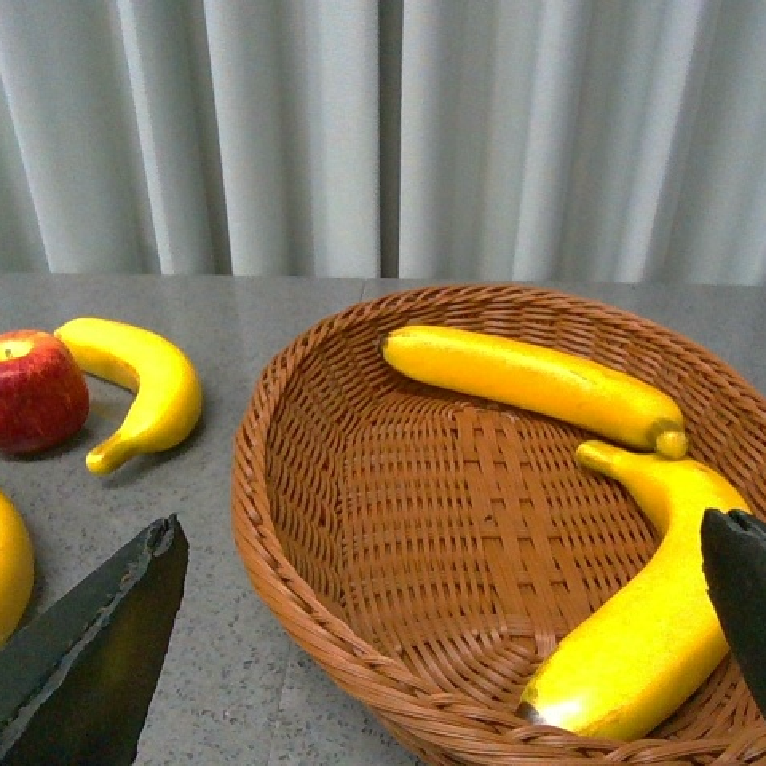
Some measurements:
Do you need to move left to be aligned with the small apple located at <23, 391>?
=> Yes
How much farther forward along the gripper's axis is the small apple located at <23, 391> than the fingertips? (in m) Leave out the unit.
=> 0.228
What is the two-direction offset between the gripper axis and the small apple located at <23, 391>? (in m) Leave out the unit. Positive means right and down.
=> (-0.203, 0.107)
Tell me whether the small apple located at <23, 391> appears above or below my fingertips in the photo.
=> Above
